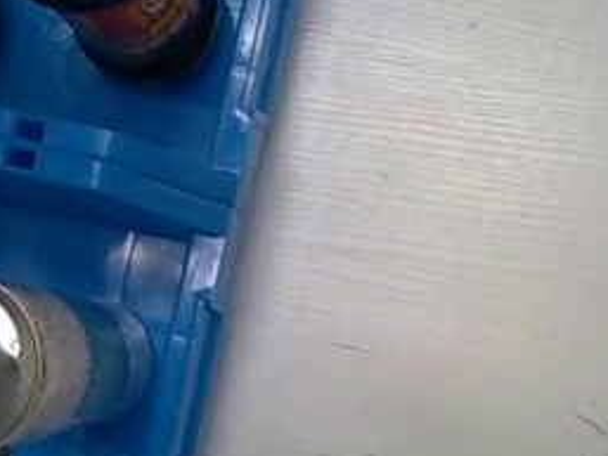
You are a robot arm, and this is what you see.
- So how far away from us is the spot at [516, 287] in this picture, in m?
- 0.42 m
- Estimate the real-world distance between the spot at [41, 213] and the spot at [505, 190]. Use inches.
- 9 in
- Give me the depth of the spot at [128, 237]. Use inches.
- 17 in
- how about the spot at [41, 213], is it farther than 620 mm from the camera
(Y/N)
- N
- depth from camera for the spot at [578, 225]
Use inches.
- 17 in
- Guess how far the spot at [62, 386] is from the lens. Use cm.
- 32 cm
